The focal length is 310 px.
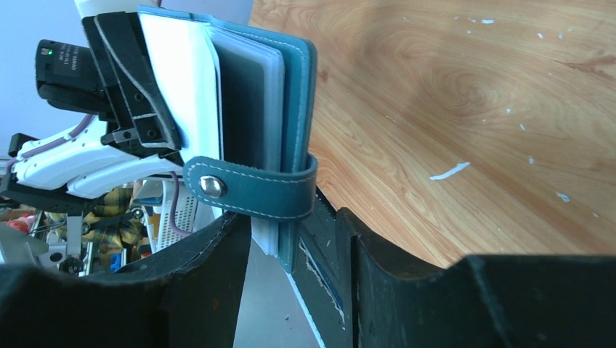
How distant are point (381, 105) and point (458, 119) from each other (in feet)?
0.27

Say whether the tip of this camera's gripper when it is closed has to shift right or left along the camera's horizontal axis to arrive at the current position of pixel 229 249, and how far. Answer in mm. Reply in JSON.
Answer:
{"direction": "left", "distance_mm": 19}

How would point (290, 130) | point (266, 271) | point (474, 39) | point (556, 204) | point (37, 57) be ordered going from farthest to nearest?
point (266, 271), point (37, 57), point (474, 39), point (556, 204), point (290, 130)

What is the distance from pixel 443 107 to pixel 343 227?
170 millimetres

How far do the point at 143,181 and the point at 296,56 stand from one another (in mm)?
840

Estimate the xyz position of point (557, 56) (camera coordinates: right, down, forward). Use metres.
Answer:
(0.144, -0.066, 0.176)

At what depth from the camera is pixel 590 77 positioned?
6.41 inches

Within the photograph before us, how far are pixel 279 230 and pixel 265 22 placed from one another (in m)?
0.52

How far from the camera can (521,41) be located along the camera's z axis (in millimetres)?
192

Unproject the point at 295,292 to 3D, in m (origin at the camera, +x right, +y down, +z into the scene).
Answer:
(-0.012, 0.156, 0.404)

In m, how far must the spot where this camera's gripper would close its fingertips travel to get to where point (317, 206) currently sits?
0.23

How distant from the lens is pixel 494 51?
0.21 m

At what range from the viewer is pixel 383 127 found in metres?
0.29

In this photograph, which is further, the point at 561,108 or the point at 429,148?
the point at 429,148

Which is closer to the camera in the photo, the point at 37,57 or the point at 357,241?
the point at 357,241

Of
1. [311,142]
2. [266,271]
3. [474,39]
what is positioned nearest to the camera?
[474,39]

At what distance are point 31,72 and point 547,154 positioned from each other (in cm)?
79.5

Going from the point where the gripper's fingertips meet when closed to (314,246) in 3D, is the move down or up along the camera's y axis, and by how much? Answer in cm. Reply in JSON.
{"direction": "down", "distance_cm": 7.2}

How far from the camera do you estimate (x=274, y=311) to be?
1.475ft

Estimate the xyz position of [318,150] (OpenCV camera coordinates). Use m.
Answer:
(0.017, -0.027, 0.382)

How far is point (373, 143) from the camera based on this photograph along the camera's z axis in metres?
0.30

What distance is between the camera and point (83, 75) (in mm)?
288

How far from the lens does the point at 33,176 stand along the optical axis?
0.43 metres

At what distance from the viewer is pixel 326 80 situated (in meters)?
0.38

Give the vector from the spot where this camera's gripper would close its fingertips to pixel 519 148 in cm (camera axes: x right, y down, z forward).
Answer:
(13.8, -3.3, 4.1)

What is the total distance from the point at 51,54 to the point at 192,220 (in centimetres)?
65.8

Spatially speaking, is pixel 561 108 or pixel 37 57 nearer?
pixel 561 108
